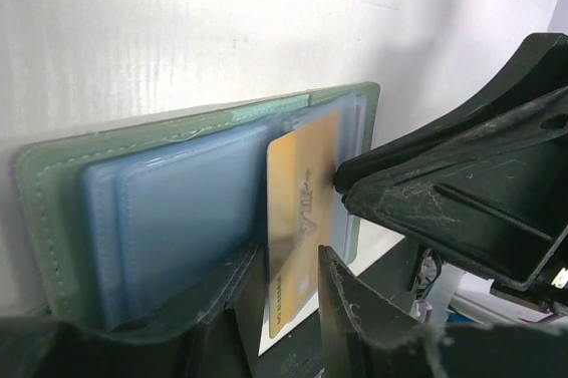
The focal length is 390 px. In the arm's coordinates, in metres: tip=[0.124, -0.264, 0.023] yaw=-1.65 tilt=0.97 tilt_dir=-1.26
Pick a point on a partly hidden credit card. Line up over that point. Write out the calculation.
Partly hidden credit card: at (302, 156)
Spot straight below the gripper: (277, 243)
Error right in the picture ≈ 0.019 m
Error up in the picture ≈ 0.029 m
Picture right, in the arm's axes = (cos(yaw), sin(yaw)) = (cos(-1.65), sin(-1.65)) = (-0.079, -0.997)
Picture up, in the arm's axes = (-sin(yaw), cos(yaw)) = (0.997, -0.079)
Move = error right × picture right + error up × picture up = 0.019 × (-0.079, -0.997) + 0.029 × (0.997, -0.079) = (0.027, -0.021) m
Goal = tip + move = (0.124, -0.264) + (0.027, -0.021) = (0.151, -0.285) m
Distance to move = √(0.027² + (-0.021)²) = 0.034 m
Lined up already (within 0.02 m)? 0.034 ≥ 0.02, so no
